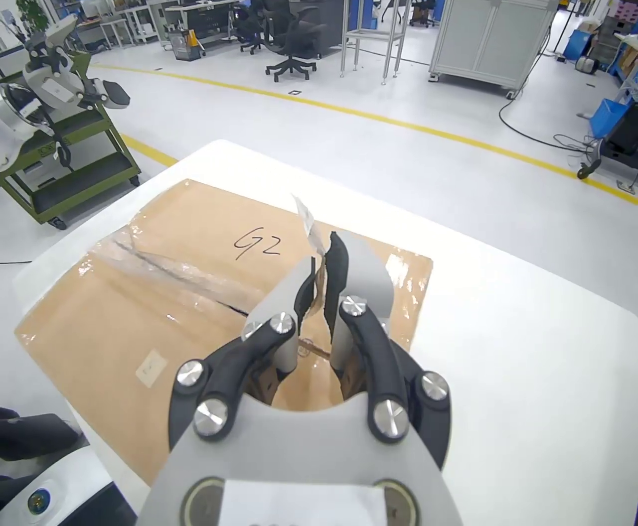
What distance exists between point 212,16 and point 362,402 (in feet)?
18.59

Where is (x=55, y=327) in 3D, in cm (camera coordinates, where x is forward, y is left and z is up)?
(20.0, 21.9, -6.0)

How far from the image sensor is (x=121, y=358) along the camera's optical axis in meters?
0.18

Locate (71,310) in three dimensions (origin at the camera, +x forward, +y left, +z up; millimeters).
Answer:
(208, 211, -46)

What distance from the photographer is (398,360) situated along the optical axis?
78 mm

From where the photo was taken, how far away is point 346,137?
1.92 metres

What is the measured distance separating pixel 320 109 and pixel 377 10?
3837 mm

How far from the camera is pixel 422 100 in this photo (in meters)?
2.29

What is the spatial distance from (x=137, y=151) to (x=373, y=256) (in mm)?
2489

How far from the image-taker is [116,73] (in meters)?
3.45

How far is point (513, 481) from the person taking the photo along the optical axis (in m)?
0.23

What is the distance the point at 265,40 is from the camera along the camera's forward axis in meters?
2.67

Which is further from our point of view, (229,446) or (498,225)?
(498,225)

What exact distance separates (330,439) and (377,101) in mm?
2871

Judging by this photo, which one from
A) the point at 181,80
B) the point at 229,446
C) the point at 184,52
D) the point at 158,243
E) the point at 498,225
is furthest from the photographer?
the point at 184,52

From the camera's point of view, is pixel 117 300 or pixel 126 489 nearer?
pixel 117 300

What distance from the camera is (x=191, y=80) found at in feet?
9.74

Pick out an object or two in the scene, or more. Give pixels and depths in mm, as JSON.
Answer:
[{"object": "green cart", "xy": [89, 188], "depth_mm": 1405}]
